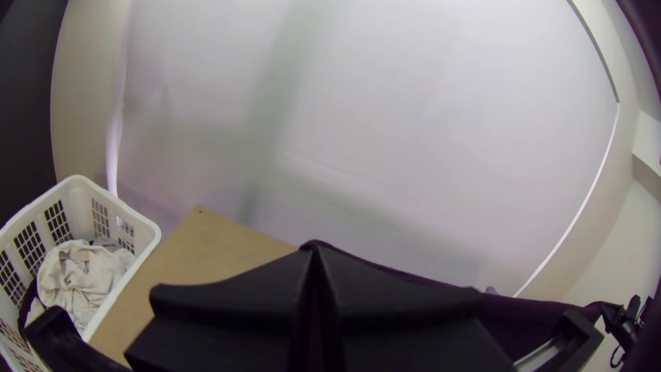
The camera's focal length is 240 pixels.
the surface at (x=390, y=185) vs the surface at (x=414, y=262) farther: the surface at (x=414, y=262)
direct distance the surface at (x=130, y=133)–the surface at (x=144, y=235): 13.3 inches
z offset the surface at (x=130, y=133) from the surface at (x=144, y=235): 3.4 inches
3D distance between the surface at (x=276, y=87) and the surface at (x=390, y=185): 15.1 inches
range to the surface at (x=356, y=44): 17.9 inches
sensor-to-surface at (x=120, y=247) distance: 19.6 inches
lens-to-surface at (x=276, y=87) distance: 20.3 inches
